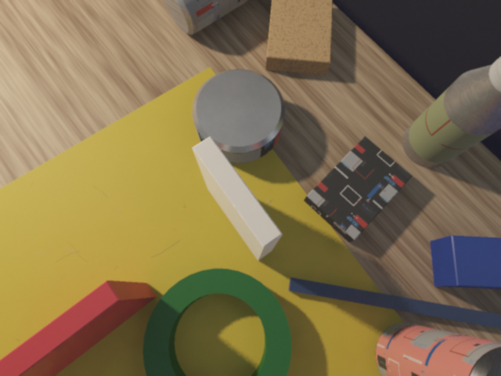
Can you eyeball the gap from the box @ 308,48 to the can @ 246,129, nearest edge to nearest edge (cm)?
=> 3
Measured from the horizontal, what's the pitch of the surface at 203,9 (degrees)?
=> 67
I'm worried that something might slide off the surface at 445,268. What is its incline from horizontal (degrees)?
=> 90
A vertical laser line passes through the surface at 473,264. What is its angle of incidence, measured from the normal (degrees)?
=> 0
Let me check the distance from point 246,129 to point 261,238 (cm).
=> 13
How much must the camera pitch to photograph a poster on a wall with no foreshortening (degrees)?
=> 74
